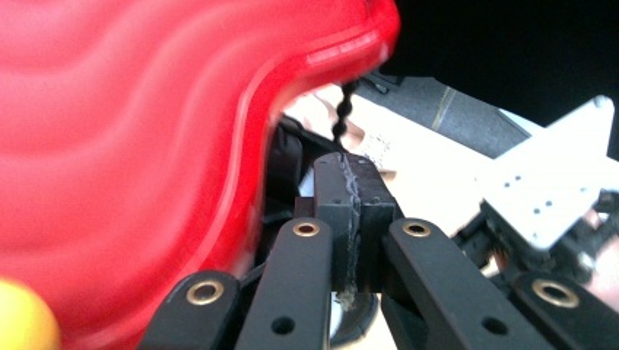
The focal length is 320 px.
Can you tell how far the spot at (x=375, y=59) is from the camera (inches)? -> 6.7
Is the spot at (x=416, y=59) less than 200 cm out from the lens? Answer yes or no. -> Yes.
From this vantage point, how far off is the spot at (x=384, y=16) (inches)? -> 6.7
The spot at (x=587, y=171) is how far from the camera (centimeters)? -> 16.6
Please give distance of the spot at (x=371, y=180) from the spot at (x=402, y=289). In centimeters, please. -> 3.2
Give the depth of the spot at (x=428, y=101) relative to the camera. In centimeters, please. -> 145.4
